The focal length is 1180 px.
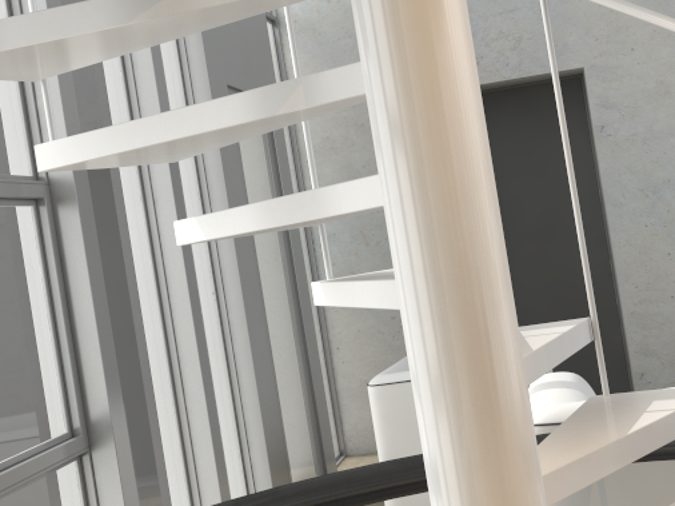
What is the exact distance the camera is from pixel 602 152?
6.94 metres

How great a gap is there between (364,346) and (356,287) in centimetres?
469

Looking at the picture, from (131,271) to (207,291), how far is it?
87 centimetres

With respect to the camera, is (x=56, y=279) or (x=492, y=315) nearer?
(x=492, y=315)

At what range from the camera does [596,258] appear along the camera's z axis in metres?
7.31

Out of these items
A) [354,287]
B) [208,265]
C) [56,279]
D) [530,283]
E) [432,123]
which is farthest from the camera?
[530,283]

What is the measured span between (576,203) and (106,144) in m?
1.17

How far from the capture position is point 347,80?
2.12 metres

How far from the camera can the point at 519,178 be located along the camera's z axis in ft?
24.2

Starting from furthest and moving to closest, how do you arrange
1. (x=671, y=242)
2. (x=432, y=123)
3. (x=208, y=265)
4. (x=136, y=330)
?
(x=671, y=242), (x=208, y=265), (x=136, y=330), (x=432, y=123)

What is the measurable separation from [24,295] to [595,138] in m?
4.28

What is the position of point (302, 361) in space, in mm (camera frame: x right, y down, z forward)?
(-180, 565, 6288)

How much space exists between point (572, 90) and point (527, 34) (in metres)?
0.54

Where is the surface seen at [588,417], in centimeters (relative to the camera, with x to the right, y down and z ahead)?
(58, 38, 270)

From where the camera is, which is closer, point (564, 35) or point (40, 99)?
point (40, 99)

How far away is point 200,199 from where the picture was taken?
5286mm

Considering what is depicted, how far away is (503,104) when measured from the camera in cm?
739

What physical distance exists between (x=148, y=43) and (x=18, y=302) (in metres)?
1.30

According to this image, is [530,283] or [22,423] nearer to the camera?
[22,423]

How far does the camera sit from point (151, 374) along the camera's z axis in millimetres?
4398

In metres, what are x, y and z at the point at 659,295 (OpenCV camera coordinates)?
(1.92, 0.26, 6.91)

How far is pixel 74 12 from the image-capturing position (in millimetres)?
2232

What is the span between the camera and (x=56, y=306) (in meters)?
3.66
